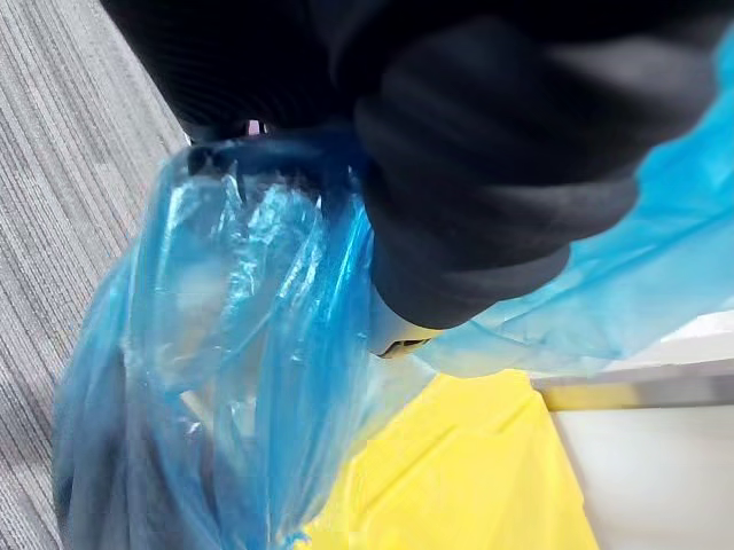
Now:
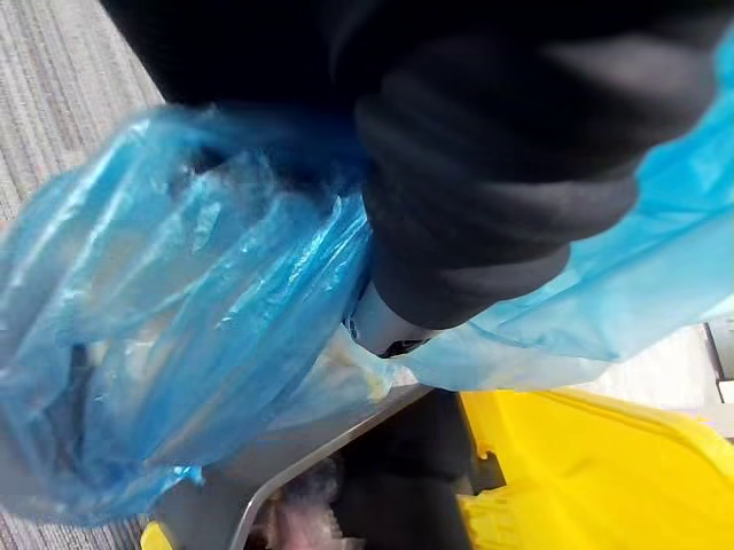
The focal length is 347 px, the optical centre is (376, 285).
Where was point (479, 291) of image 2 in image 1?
on the gripper
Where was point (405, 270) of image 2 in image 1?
on the gripper
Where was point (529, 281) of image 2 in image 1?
on the gripper
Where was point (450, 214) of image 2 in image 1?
on the gripper
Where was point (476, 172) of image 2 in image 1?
on the gripper
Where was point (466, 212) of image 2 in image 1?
on the gripper
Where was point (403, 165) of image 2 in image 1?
on the gripper
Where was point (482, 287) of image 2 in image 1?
on the gripper
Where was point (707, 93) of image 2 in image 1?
on the gripper
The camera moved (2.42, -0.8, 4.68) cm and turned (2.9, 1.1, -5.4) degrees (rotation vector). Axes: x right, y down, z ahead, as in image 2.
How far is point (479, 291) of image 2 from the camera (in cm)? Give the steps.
Match in image 1: it moves with the camera, so can't triangulate
Estimated depth ≈ 7.5 cm
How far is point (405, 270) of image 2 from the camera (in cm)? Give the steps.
Match in image 1: it moves with the camera, so can't triangulate
Estimated depth ≈ 7.8 cm
